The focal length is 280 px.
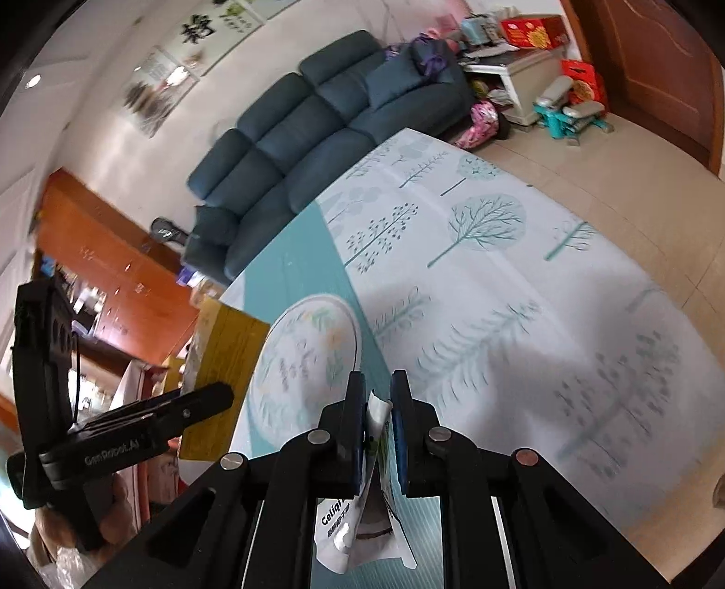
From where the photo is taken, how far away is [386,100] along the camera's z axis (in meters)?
1.391

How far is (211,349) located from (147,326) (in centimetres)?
300.6

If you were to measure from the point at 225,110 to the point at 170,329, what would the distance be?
210.8cm

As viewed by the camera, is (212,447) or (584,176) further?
(584,176)

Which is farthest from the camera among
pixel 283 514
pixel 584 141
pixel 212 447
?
pixel 584 141

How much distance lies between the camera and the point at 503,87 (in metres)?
1.223

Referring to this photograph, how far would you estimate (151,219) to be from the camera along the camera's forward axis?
197.1 cm

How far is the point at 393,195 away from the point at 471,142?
119.8 cm

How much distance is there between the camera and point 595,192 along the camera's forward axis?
826 millimetres

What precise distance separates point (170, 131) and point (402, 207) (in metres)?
2.337

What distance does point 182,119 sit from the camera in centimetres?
157.1

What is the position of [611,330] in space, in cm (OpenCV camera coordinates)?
(18.7, 2.3, 15.1)

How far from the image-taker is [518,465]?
2.22 inches

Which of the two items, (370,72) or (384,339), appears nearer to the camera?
(384,339)

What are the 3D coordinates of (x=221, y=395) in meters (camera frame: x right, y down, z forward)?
(-0.084, 0.058, 0.145)

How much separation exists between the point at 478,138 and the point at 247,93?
1682 millimetres

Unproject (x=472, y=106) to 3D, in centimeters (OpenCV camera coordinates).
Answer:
(59.2, -105.9, 123.8)

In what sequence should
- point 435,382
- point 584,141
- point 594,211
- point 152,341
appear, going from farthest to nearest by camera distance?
point 152,341 → point 584,141 → point 594,211 → point 435,382

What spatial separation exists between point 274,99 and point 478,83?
1358 mm

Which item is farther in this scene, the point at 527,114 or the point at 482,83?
the point at 482,83

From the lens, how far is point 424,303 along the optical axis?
0.271 metres

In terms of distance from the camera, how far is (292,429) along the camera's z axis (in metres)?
0.289

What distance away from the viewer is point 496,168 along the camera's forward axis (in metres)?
0.304
